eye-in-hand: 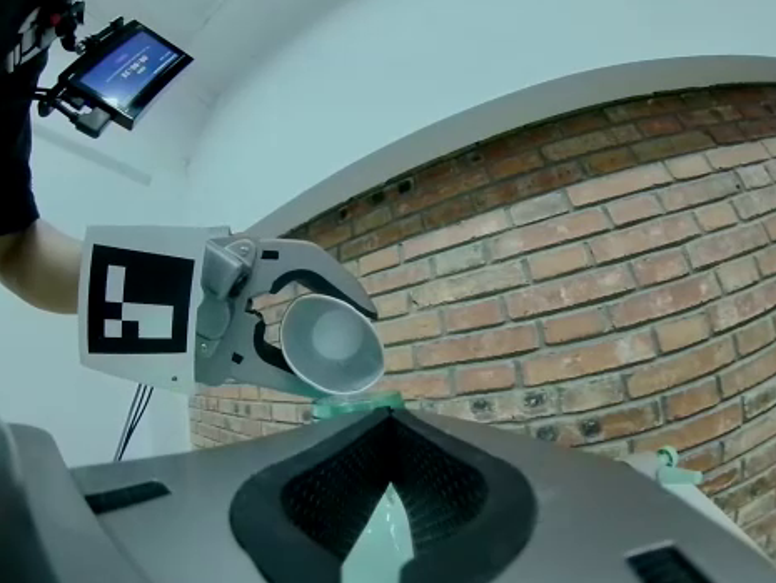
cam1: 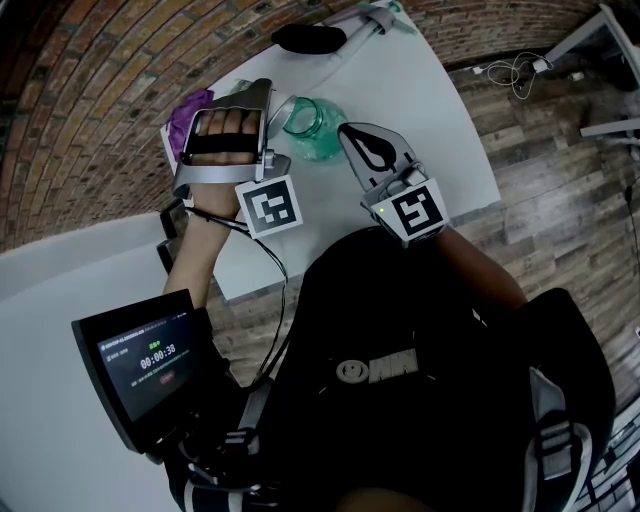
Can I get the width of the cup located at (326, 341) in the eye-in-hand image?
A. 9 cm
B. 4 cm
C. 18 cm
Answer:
A.
